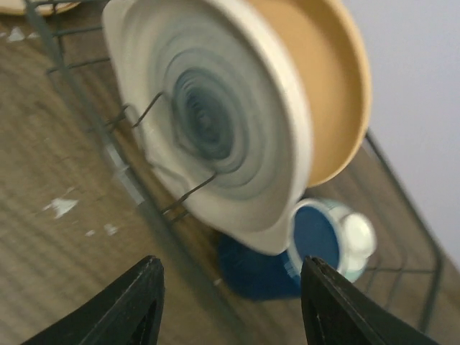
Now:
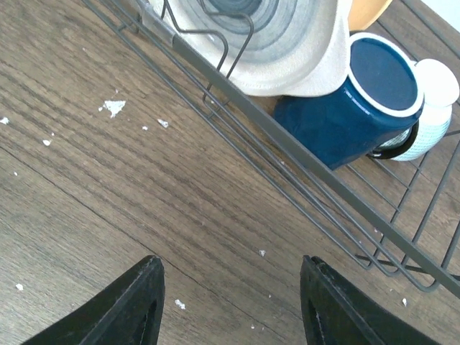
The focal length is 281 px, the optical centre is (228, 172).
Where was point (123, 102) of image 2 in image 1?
[74, 202]
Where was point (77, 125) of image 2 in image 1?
[16, 222]
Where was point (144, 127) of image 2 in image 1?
[89, 232]
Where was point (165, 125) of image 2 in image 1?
[112, 232]
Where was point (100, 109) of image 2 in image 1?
[46, 207]
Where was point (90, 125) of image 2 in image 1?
[31, 224]
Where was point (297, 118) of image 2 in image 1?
[239, 254]
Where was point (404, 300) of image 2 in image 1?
out of view
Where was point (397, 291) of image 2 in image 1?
out of view
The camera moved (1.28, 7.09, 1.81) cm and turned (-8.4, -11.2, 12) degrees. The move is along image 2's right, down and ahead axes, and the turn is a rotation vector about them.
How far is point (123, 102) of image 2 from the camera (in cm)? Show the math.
Match in image 1: (74, 202)
Lens distortion: small
Corrected for the turn = (74, 202) rotated by (8.4, 11.2, -12) degrees = (145, 183)
Disparity in y = 183 - 102 = 81 px
Pixels from centre = 183 - 172 = 11 px
Depth = (focal length * move down - pixels from centre * move ahead) / disparity = (281 * 7.09 - 11 * 1.81) / 81 = (1992.29 - 19.91) / 81 = 1972.38 / 81 = 24.4 cm
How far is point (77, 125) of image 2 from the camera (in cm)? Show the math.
Match in image 1: (16, 222)
Lens distortion: small
Corrected for the turn = (16, 222) rotated by (8.4, 11.2, -12) degrees = (104, 209)
Disparity in y = 209 - 125 = 84 px
Pixels from centre = 209 - 172 = 37 px
Depth = (focal length * move down - pixels from centre * move ahead) / disparity = (281 * 7.09 - 37 * 1.81) / 84 = (1992.29 - 66.97) / 84 = 1925.32 / 84 = 22.9 cm
